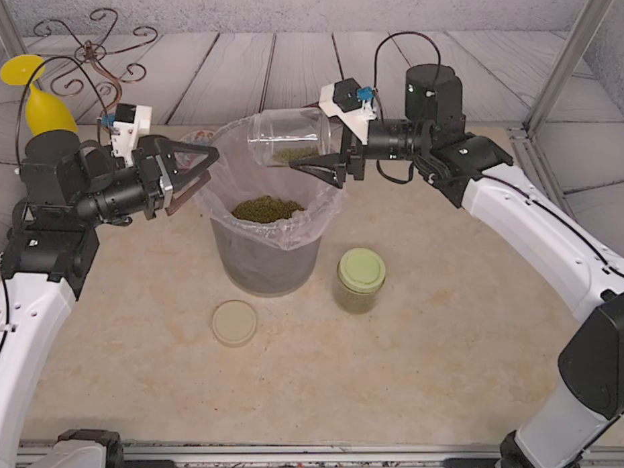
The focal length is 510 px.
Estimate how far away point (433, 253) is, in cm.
100.2
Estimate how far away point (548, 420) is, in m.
0.589
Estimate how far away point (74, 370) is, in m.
0.864
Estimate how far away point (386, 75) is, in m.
1.163
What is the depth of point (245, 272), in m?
0.904
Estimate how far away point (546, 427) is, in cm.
59.8
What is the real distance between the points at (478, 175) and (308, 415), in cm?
49.5
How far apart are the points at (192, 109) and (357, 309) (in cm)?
62.3
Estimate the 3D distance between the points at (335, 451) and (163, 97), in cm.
81.6
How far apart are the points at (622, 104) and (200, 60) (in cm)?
85.3
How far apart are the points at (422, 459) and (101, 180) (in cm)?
63.7
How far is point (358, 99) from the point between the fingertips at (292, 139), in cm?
13.6
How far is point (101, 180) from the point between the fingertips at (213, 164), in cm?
14.3
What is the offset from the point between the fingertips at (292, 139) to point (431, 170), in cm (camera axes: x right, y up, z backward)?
16.1, -4.2, 11.7
